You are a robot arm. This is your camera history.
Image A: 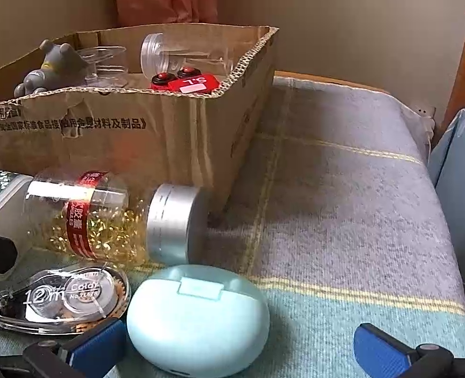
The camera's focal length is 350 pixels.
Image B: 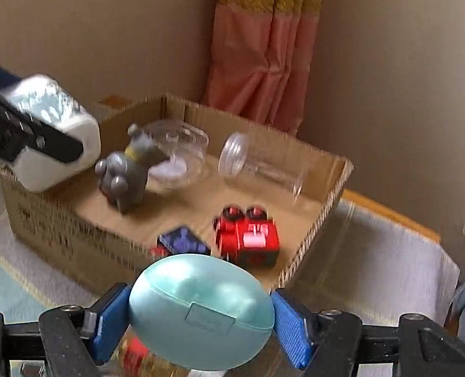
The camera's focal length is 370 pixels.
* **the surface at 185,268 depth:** 0.12 metres
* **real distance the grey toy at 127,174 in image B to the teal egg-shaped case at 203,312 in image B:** 0.24 metres
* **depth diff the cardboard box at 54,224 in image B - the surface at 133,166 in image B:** -0.07 metres
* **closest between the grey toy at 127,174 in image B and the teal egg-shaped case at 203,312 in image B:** the teal egg-shaped case
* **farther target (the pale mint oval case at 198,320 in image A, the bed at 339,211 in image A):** the bed
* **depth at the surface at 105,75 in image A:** 0.34 metres
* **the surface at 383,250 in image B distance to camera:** 0.40 metres
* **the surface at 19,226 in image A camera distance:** 0.17 metres
